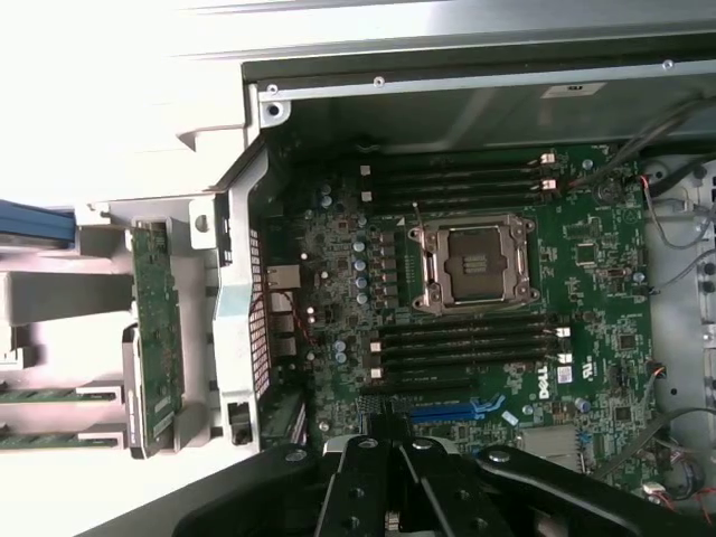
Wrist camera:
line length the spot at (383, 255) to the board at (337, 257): 3.7 cm
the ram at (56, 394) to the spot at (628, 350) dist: 46.3 cm
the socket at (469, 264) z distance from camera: 35.1 cm
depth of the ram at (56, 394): 34.9 cm
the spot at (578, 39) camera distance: 20.9 cm
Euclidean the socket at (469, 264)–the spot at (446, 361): 8.0 cm
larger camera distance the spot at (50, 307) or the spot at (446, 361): the spot at (446, 361)
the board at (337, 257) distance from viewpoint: 35.2 cm
